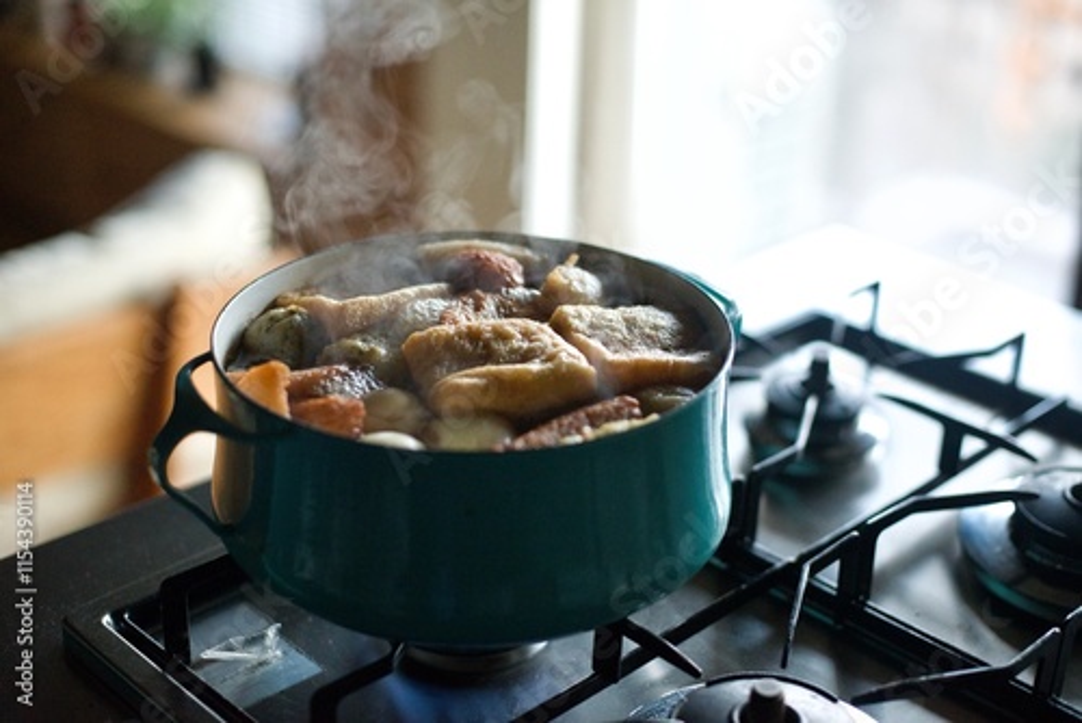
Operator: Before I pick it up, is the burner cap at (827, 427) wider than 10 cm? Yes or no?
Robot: no
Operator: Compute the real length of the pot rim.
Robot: about 25.4 cm
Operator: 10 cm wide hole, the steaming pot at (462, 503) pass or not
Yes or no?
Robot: no
